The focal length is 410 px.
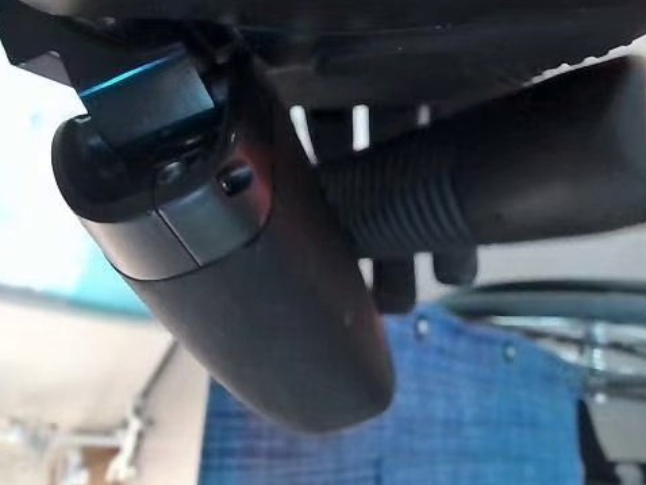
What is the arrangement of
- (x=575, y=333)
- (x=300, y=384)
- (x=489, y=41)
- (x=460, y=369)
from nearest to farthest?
(x=489, y=41) < (x=300, y=384) < (x=460, y=369) < (x=575, y=333)

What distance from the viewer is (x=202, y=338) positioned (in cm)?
7.2

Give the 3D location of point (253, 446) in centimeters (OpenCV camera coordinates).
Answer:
(-3.2, 9.5, 19.2)

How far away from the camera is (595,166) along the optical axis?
0.061 m

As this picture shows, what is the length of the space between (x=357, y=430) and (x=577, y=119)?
0.214 meters

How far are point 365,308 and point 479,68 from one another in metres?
0.050

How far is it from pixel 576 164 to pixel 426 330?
24.9 centimetres

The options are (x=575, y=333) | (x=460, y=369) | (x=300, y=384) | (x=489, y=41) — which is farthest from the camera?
(x=575, y=333)

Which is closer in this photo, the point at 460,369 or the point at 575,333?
the point at 460,369

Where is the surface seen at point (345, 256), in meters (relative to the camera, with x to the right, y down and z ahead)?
(0.004, 0.003, 0.079)

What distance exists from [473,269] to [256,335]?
0.091 metres

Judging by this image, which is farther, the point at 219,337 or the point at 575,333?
the point at 575,333

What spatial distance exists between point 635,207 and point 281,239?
0.183 ft

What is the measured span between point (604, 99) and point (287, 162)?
0.050 meters

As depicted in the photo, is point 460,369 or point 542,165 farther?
point 460,369

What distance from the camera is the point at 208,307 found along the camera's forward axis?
6.7cm

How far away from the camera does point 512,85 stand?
6.9 centimetres

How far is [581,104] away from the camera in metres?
0.063

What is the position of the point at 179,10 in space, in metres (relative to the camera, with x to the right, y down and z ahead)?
(-0.017, -0.028, 0.049)

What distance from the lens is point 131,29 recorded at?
0.054 metres

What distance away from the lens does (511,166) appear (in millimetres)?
68

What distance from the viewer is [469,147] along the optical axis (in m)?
0.072

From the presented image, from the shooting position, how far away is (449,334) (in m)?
0.311
